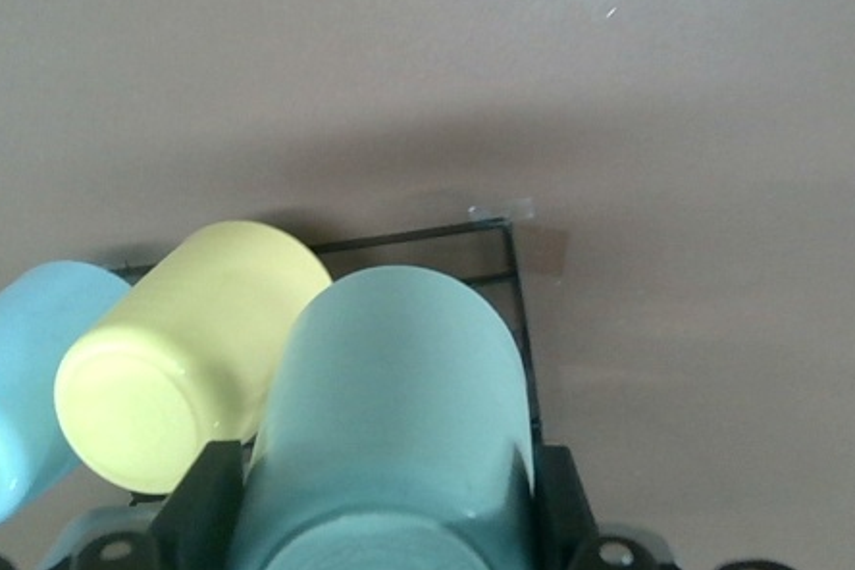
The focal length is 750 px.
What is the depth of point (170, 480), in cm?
22.4
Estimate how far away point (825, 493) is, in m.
0.37
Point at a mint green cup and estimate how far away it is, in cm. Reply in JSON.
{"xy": [386, 488], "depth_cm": 12.3}
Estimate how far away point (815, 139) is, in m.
0.34
